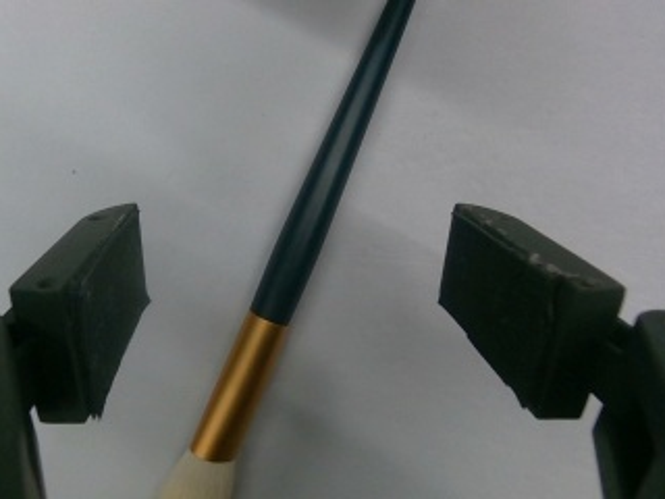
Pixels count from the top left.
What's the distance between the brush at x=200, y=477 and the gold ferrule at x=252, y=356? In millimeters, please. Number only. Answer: 40
